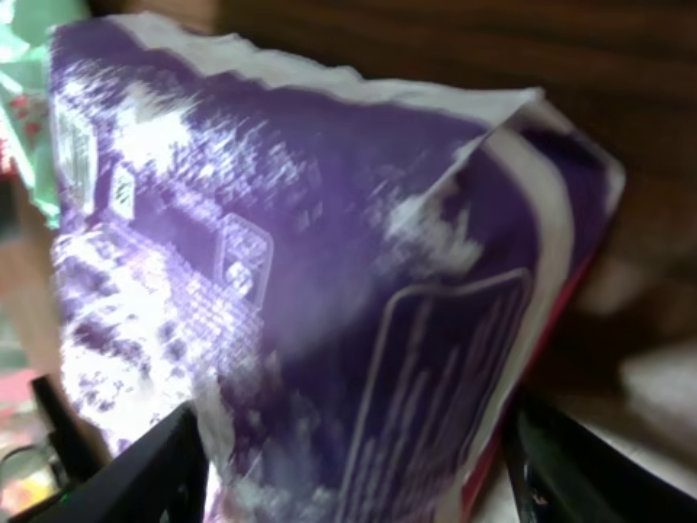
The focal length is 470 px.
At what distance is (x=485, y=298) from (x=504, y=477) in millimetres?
68

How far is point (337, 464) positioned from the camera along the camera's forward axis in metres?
0.073

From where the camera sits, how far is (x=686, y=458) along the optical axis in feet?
0.266

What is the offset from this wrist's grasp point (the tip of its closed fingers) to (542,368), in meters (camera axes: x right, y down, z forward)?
(0.041, -0.013, 0.001)

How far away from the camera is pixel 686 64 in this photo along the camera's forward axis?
0.221ft

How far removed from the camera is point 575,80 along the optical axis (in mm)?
78

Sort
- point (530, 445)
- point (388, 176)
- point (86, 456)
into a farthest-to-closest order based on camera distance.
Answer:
point (86, 456) > point (530, 445) > point (388, 176)

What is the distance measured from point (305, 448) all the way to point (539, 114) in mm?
64

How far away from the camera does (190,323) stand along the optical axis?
0.287ft

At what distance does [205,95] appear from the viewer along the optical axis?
8.3cm

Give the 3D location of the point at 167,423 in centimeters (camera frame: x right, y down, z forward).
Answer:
(-3.2, 2.8, 8.1)

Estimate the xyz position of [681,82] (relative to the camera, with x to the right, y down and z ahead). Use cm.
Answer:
(4.8, -2.6, 6.8)

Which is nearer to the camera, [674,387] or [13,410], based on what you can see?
[674,387]

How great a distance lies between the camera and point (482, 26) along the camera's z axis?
0.284ft

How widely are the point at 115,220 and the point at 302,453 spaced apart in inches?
2.46

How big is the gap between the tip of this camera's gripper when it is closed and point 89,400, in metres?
0.074

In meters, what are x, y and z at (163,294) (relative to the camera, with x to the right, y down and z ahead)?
(-0.037, 0.006, 0.093)

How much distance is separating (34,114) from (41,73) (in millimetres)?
19

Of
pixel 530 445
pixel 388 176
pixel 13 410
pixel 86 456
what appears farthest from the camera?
pixel 13 410

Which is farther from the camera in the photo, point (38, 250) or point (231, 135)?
point (38, 250)

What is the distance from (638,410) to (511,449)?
2.4 cm

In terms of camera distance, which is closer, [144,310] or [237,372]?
[237,372]

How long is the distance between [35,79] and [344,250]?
0.189 m

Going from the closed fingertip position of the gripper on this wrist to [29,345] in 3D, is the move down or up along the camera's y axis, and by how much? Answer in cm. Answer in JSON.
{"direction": "down", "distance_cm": 8.1}

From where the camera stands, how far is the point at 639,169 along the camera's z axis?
75mm

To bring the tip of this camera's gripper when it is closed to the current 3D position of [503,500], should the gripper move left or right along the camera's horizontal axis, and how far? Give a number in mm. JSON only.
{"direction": "right", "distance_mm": 38}

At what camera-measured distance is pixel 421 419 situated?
6.9 cm
